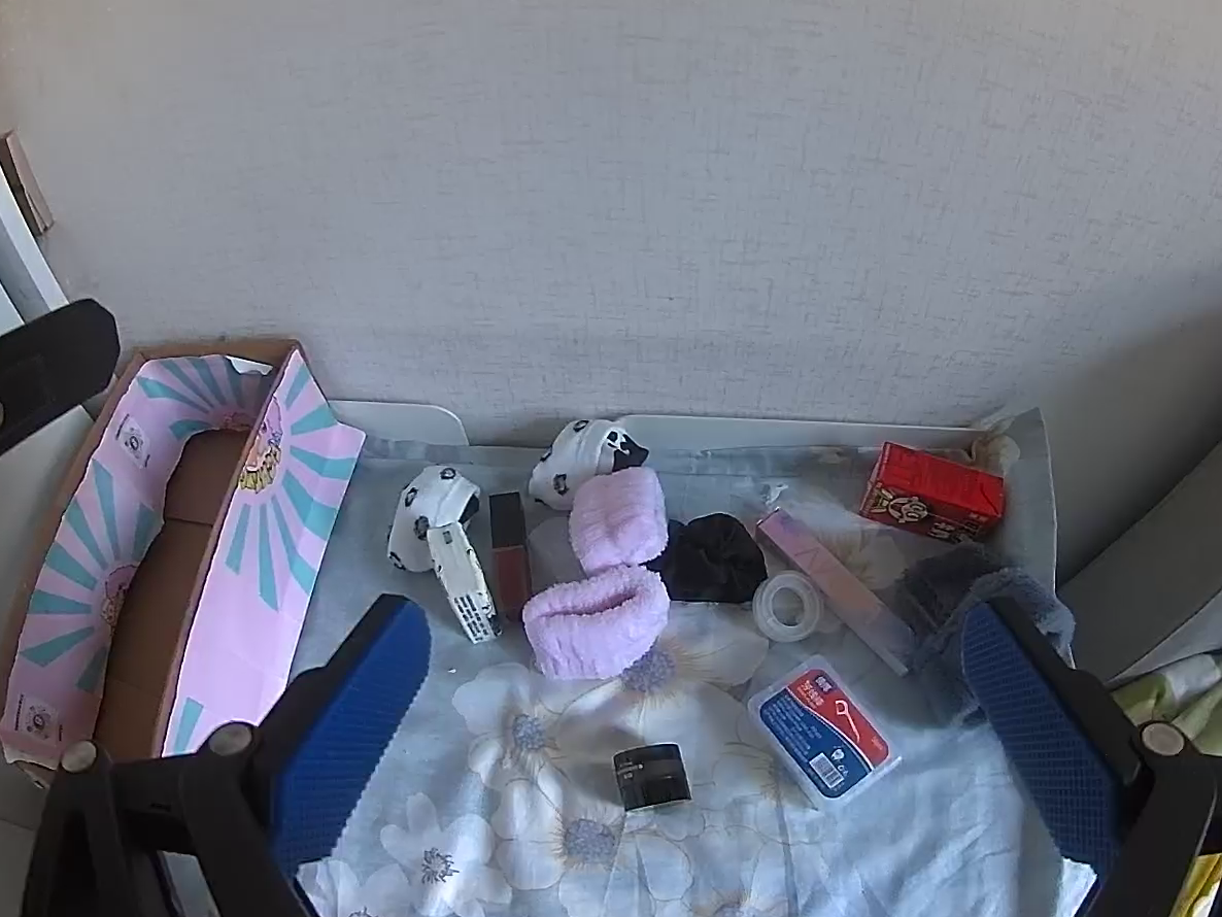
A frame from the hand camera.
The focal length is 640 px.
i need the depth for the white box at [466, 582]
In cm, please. 34.2 cm
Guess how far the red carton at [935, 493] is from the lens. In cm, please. 38.2 cm
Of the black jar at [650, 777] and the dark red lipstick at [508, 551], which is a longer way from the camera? The dark red lipstick
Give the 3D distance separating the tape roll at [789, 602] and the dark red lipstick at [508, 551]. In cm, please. 17.2 cm
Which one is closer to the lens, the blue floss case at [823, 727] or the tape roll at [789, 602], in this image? The blue floss case
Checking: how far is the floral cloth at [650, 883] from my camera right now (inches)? 10.1 in
